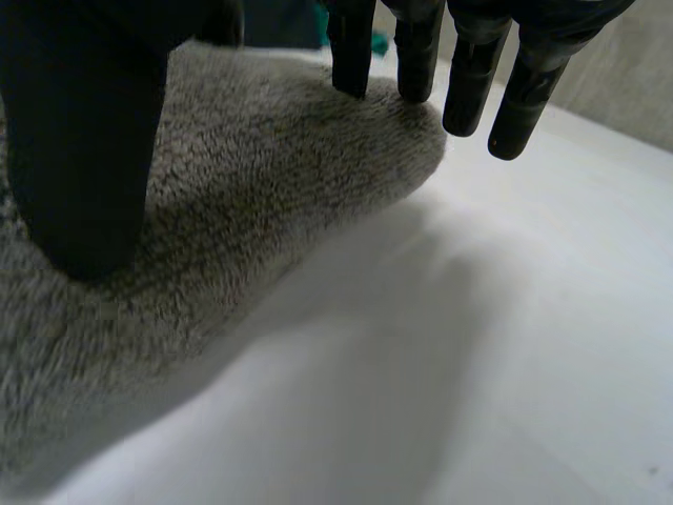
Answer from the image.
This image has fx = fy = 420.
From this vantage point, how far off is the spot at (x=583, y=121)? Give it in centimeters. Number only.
54.4
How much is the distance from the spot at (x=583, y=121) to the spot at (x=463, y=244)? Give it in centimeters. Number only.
45.3
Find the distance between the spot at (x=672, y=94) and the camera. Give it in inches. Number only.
19.4
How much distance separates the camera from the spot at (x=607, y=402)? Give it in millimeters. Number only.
149
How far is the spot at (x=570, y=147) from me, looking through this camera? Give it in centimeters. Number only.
41.2
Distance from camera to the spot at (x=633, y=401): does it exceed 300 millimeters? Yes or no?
No
